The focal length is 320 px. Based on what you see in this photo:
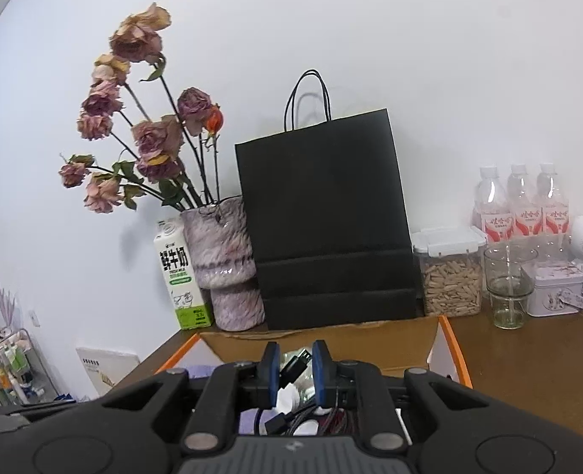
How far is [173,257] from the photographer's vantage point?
0.606 meters

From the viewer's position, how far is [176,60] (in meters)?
0.606

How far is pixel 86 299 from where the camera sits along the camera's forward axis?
0.917 metres

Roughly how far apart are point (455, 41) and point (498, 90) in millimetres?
117

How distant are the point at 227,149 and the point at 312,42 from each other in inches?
10.86

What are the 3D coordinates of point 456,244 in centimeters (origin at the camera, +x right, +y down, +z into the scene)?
(23.9, 0.6, 41.3)

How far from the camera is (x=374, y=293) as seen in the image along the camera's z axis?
0.472m

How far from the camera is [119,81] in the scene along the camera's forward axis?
442 mm

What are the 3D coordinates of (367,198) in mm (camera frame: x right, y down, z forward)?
(108, -57, 445)

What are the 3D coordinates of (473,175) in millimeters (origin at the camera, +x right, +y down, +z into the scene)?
(321, -117, 486)

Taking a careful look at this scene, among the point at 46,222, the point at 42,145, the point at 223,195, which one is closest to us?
the point at 223,195

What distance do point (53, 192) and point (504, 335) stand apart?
4.167ft

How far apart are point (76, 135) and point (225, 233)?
26.40 inches

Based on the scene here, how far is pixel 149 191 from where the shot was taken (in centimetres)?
53.2

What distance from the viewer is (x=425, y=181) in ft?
1.706

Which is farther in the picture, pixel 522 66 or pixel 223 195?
pixel 223 195

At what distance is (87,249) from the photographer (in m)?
0.850

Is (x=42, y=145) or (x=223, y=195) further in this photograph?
(x=42, y=145)

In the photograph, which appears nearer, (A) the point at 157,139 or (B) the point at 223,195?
(A) the point at 157,139

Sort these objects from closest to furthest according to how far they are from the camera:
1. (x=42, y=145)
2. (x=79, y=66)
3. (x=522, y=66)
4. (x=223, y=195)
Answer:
(x=522, y=66)
(x=223, y=195)
(x=79, y=66)
(x=42, y=145)

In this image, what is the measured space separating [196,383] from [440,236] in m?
0.469

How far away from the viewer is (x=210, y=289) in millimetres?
586

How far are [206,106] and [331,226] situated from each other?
0.262 metres
